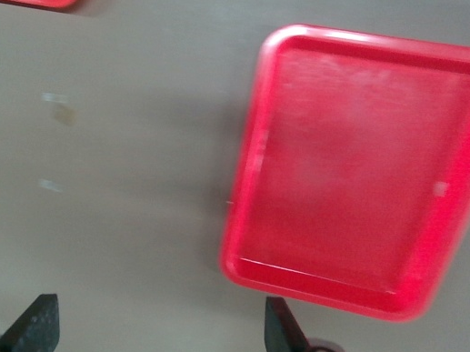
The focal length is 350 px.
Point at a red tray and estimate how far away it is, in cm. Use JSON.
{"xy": [356, 174], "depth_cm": 43.3}
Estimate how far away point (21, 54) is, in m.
0.476
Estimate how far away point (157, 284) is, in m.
0.544
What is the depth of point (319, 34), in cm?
37.7
